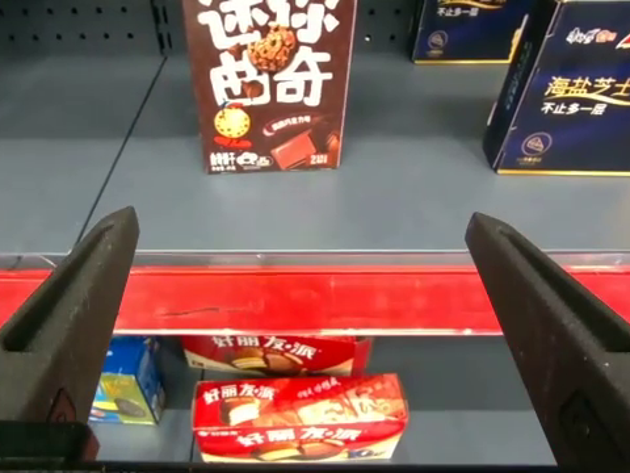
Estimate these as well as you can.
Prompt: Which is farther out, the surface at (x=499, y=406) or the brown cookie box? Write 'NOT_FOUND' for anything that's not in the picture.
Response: The surface at (x=499, y=406) is the farther one.

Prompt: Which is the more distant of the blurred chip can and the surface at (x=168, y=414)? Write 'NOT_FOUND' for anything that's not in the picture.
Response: NOT_FOUND

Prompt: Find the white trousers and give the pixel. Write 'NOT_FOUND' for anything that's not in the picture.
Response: NOT_FOUND

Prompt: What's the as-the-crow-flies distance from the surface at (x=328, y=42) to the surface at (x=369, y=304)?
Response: It comes to 5.8 in.

